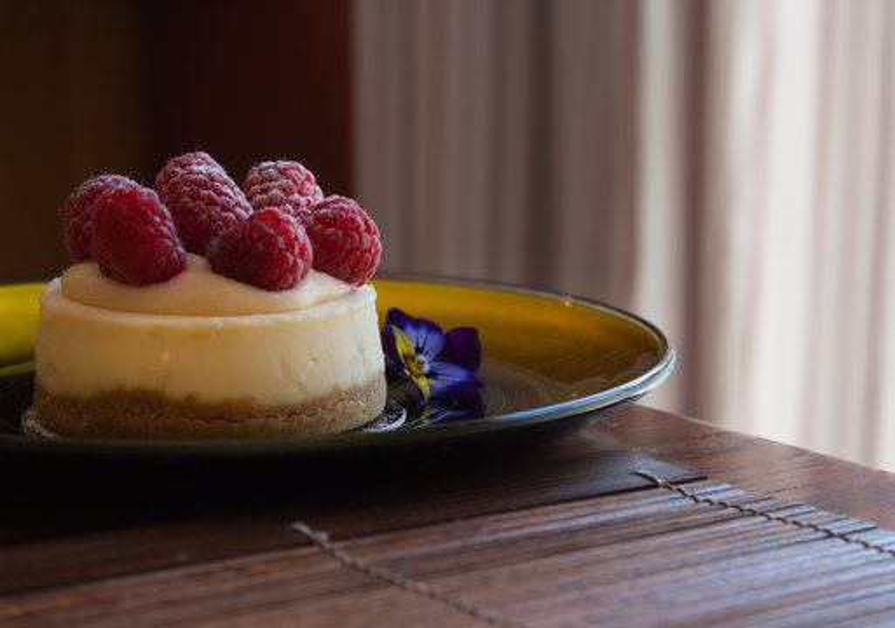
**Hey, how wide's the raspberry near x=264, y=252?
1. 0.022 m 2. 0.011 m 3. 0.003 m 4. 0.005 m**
1. 0.022 m

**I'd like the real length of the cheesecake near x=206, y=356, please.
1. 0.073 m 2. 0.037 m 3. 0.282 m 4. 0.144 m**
1. 0.073 m

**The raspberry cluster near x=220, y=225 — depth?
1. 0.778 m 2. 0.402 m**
2. 0.402 m

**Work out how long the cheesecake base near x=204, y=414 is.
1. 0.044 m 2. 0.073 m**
2. 0.073 m

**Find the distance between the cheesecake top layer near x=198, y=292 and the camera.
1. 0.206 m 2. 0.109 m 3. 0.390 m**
3. 0.390 m

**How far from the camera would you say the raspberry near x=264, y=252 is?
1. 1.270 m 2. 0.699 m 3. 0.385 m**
3. 0.385 m

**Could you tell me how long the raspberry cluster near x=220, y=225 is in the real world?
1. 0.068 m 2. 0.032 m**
1. 0.068 m

